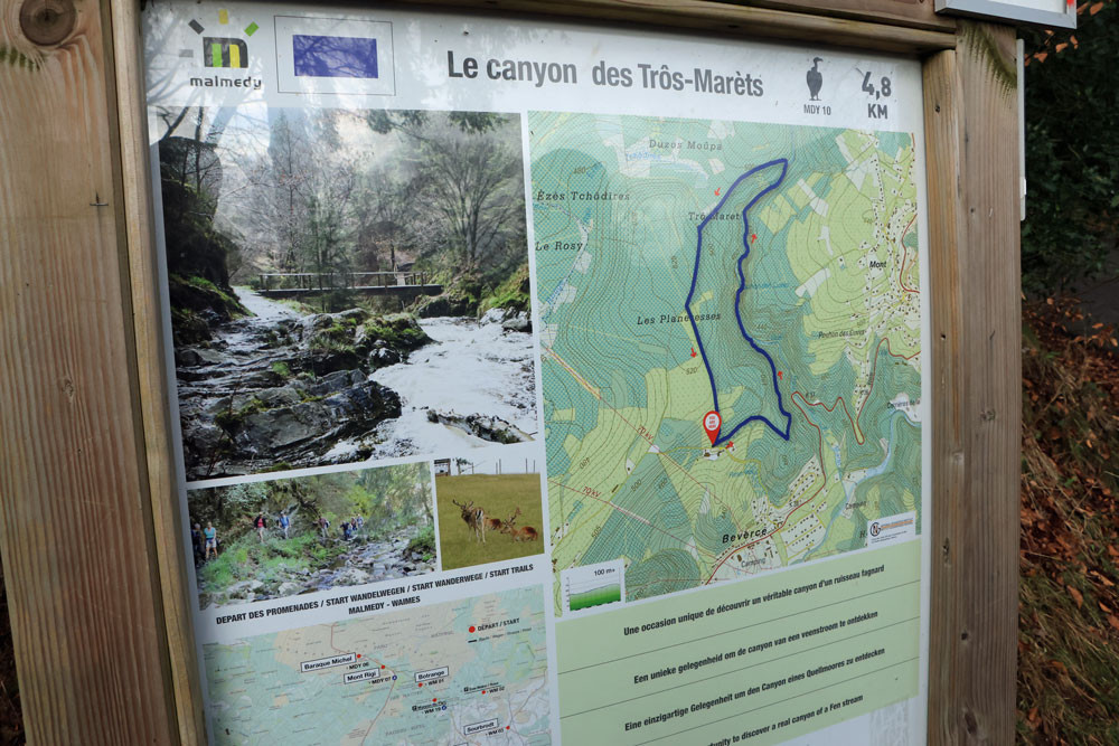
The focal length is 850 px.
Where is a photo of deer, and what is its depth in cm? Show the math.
Location: (489, 511)
Edges: (440, 553), (538, 472)
Apparent size = sqrt((538 - 440)^2 + (553 - 472)^2) = 127 px
Actual size: about 12.5 cm
Depth = focal length * actual size / apparent size = 850 * 12.5 / 127 = 83.7 cm
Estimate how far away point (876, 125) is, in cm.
101.0
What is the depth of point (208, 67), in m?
0.733
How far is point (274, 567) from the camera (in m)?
0.775
